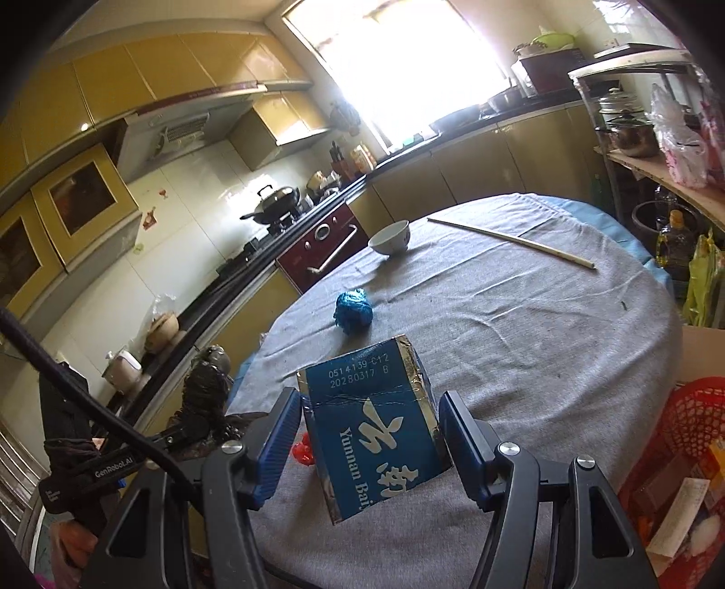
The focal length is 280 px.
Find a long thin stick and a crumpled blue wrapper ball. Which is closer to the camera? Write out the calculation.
Long thin stick: at (520, 241), depth ≈ 41.5 cm
Crumpled blue wrapper ball: at (354, 311), depth ≈ 46.2 cm
Depths: 41.5 < 46.2
Closer: long thin stick
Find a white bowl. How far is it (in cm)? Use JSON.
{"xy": [392, 238], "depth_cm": 63.3}
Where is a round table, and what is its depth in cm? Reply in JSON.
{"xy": [521, 318], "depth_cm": 30.2}
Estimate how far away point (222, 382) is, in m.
0.213
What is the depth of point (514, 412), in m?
0.223
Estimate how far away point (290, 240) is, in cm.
101.6
